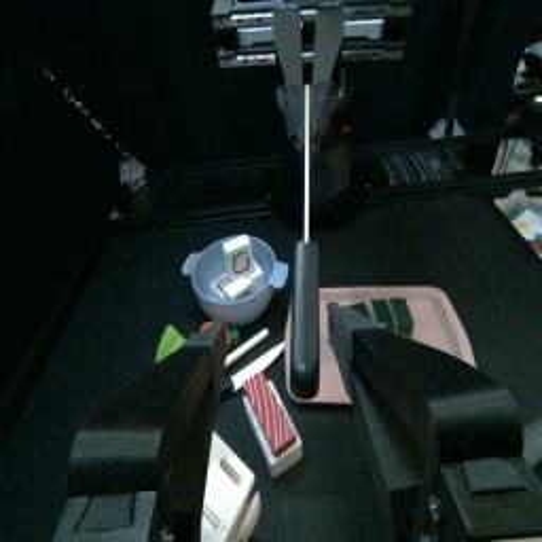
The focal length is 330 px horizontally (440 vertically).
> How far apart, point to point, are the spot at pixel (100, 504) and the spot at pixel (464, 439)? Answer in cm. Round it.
8
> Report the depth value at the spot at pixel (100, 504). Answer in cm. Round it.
7
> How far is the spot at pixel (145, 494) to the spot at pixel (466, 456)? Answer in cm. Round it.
7
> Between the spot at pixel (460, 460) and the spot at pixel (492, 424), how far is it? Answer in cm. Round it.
1
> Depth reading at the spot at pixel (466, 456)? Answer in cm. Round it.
7
